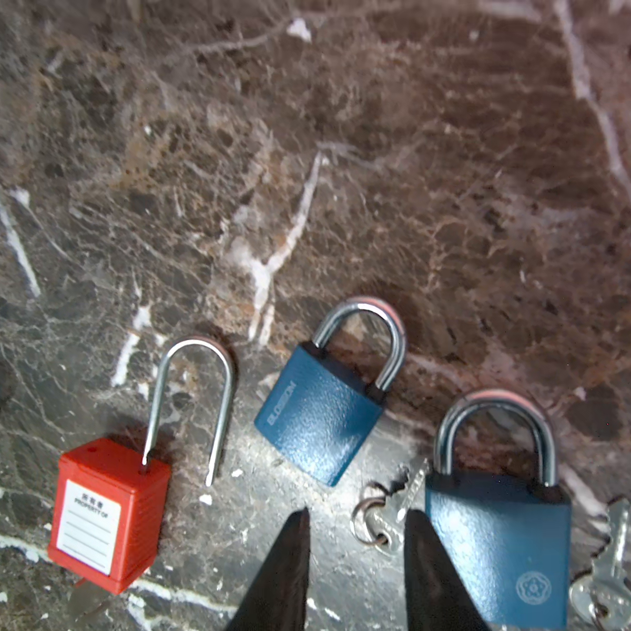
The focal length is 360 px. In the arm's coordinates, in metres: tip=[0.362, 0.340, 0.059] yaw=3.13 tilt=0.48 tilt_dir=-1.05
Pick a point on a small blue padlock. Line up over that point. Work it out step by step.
Small blue padlock: pixel (317, 417)
Spot straight below the gripper: (377, 460)
Offset right in the image ≈ -0.018 m
Offset up in the image ≈ 0.020 m
Image right, in the arm's axes = (cos(yaw), sin(yaw)) = (cos(3.13), sin(3.13)) = (-1.000, 0.012)
Image up, in the arm's axes = (-sin(yaw), cos(yaw)) = (-0.012, -1.000)
Move = offset right * image right + offset up * image up = -0.018 * (-1.000, 0.012) + 0.020 * (-0.012, -1.000) = (0.018, -0.020) m
Goal = tip + move = (0.362, 0.340) + (0.018, -0.020) = (0.380, 0.320) m
Length of the move = sqrt(0.018^2 + (-0.020)^2) = 0.027 m
Lined up to begin with (within 0.02 m)? 0.027 >= 0.02, so no
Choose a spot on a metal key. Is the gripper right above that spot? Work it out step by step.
Metal key: pixel (601, 597)
Spot straight below the gripper: (377, 460)
Offset right in the image ≈ 0.076 m
Offset up in the image ≈ -0.036 m
Image right, in the arm's axes = (cos(yaw), sin(yaw)) = (cos(3.13), sin(3.13)) = (-1.000, 0.012)
Image up, in the arm's axes = (-sin(yaw), cos(yaw)) = (-0.012, -1.000)
Move = offset right * image right + offset up * image up = 0.076 * (-1.000, 0.012) + (-0.036) * (-0.012, -1.000) = (-0.076, 0.037) m
Goal = tip + move = (0.362, 0.340) + (-0.076, 0.037) = (0.286, 0.377) m
Length of the move = sqrt((-0.076)^2 + 0.037^2) = 0.085 m
Lined up (within 0.02 m)? 0.085 >= 0.02, so no
